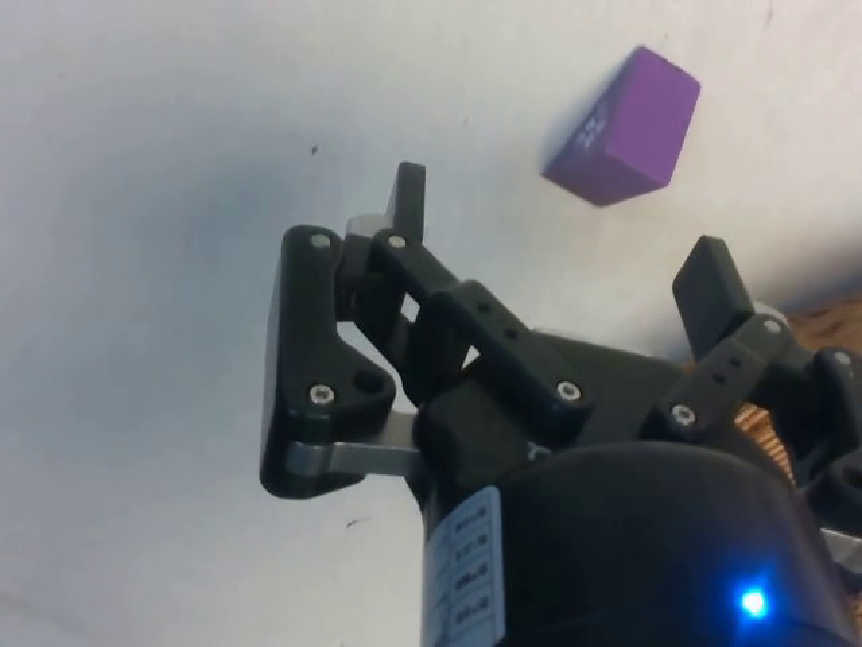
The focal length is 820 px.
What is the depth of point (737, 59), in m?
0.29
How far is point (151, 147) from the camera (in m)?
0.31
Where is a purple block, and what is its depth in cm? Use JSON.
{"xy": [621, 155], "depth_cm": 28.2}
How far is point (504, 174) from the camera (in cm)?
32.0
